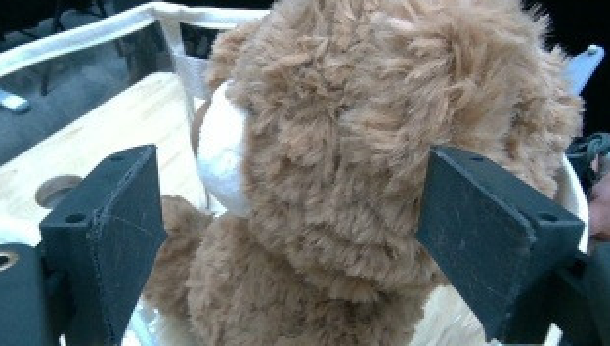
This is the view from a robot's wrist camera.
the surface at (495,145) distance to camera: 14.2 centimeters
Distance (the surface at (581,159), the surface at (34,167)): 49.7 centimeters
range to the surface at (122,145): 46.7 centimeters
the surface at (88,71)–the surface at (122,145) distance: 170.0 centimeters
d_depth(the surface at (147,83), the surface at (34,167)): 14.4 centimeters
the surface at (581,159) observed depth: 31.7 centimeters
